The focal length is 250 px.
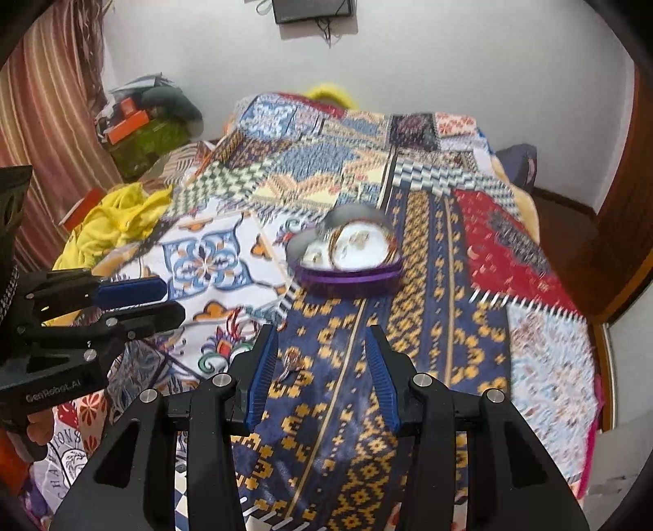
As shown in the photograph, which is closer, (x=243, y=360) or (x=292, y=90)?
(x=243, y=360)

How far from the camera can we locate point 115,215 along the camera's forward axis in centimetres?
49.7

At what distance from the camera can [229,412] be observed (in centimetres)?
6.5

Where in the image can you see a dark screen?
[312,10]

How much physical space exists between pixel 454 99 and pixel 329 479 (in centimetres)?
155.4

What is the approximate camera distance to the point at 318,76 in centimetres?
110.2

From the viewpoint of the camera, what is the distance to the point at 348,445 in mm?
130

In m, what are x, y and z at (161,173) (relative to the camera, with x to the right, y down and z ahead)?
(-0.743, -0.457, 0.957)

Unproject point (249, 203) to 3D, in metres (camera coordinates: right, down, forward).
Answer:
(-0.091, -0.089, 0.318)

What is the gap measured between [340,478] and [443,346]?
114 mm

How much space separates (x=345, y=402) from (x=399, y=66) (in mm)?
1460

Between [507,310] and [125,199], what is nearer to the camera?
[507,310]

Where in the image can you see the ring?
(293, 361)

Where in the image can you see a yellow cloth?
[118, 220]

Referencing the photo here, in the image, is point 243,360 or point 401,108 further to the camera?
point 401,108

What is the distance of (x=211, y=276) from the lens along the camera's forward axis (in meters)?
0.239

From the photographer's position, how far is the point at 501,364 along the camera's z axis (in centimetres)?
13.6

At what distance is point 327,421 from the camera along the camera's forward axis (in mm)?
143

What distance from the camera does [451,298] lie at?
185 millimetres

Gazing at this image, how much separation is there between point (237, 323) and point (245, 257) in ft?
0.276
